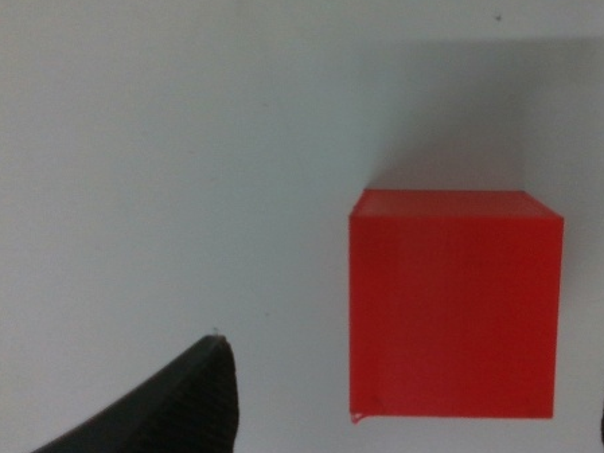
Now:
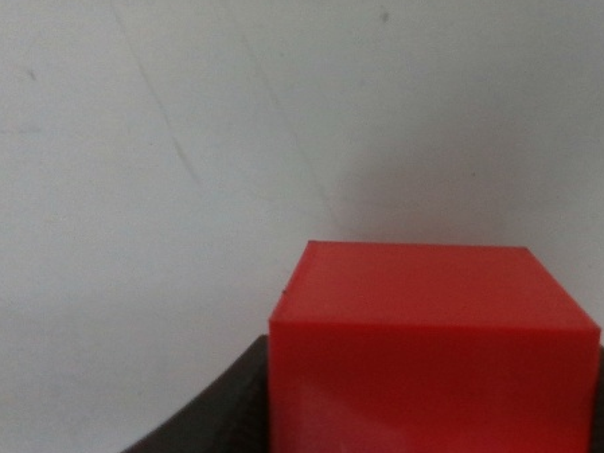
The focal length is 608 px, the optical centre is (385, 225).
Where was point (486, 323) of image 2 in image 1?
moved
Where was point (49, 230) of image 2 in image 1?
out of view
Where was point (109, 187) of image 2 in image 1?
out of view
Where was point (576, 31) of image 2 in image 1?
out of view
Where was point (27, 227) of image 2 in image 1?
out of view
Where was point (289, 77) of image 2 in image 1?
out of view
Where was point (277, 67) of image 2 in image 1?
out of view
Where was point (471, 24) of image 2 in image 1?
out of view
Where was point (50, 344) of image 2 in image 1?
out of view
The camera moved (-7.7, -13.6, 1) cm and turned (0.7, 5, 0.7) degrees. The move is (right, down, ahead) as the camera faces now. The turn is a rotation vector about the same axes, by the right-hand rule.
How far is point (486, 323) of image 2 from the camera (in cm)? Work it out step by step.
In image 1: it moved, so can't triangulate
Estimated depth ≈ 9.5 cm
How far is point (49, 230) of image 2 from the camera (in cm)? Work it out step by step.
In image 1: out of view, so can't triangulate
Estimated depth ≈ 14.9 cm
